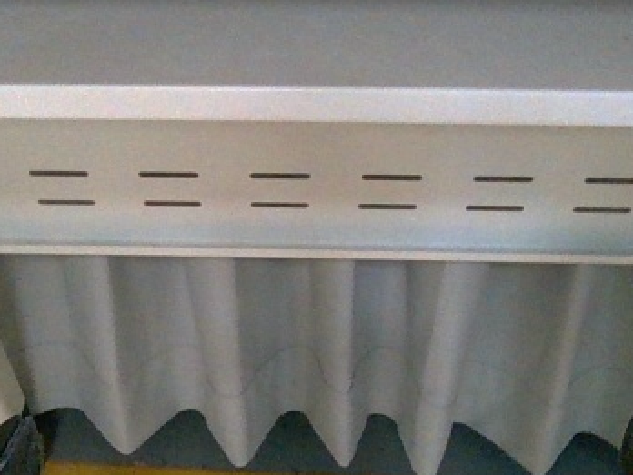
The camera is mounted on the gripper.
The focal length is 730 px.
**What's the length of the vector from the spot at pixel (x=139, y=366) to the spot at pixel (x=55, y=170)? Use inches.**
Approximately 11.0 in

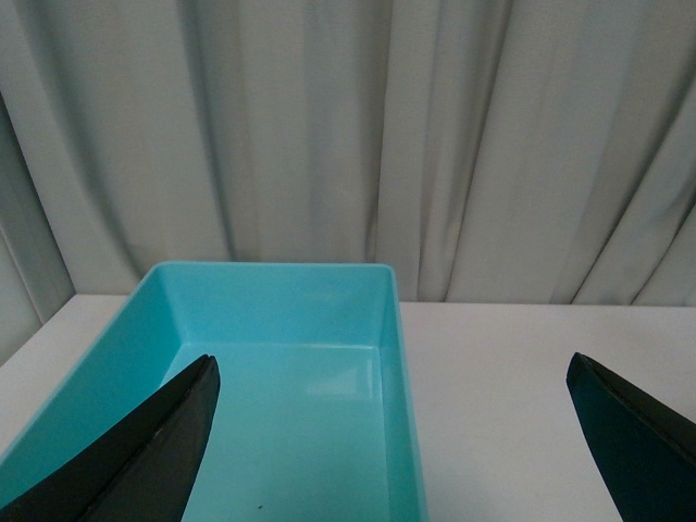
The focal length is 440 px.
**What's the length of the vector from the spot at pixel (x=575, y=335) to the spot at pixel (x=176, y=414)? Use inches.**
Approximately 20.5 in

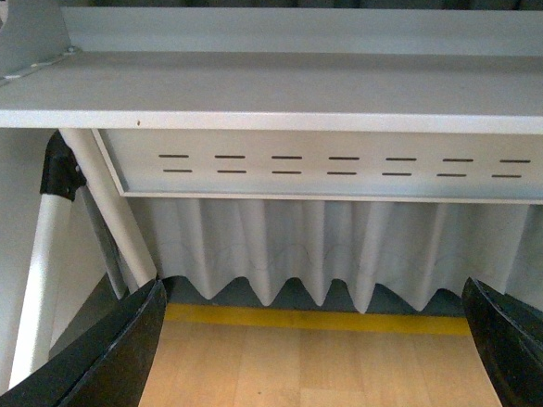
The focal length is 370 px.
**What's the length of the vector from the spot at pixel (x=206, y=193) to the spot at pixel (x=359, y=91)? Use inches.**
Approximately 12.2 in

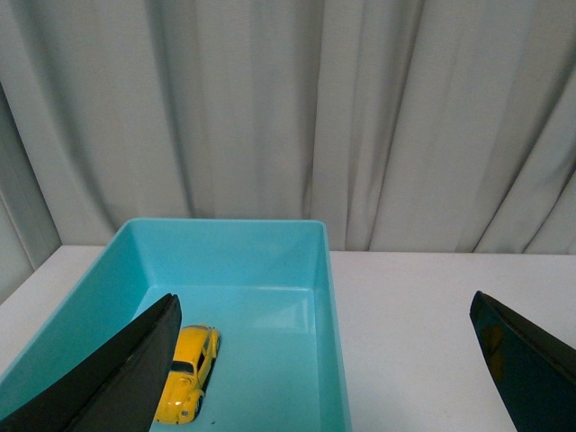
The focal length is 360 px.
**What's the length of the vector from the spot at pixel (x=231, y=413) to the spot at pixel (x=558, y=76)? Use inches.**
Approximately 19.8 in

